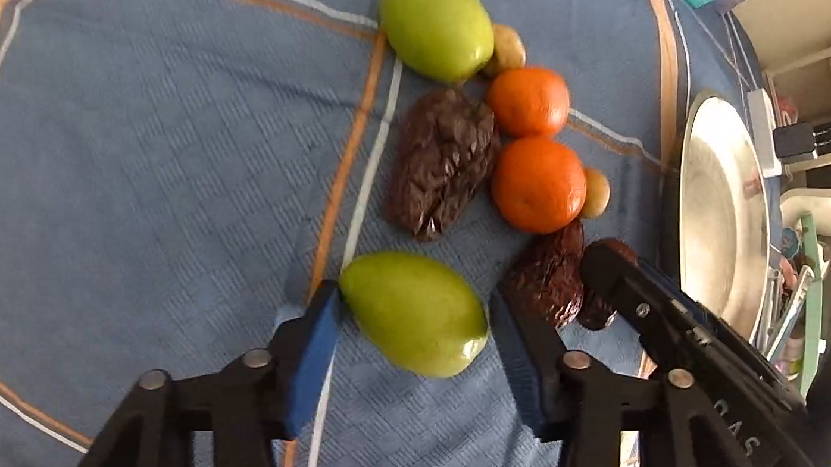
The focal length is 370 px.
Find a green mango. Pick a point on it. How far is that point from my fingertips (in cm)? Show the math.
Where the fingertips would meet: at (411, 286), depth ~ 13.1 cm
Green mango: at (411, 304), depth ~ 10.2 cm
Forward = object depth - fingertip depth = 10.2 - 13.1 = -2.9 cm
Right of the fingertips ~ 0.0 cm
Down from the fingertips ~ -0.2 cm
Straight-line distance = sqrt(forward**2 + right**2 + down**2) = sqrt((-2.9)**2 + 0.0**2 + (-0.2)**2) = 2.9 cm
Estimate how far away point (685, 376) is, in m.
0.06
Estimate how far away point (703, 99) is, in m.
0.19
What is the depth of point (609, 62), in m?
0.19
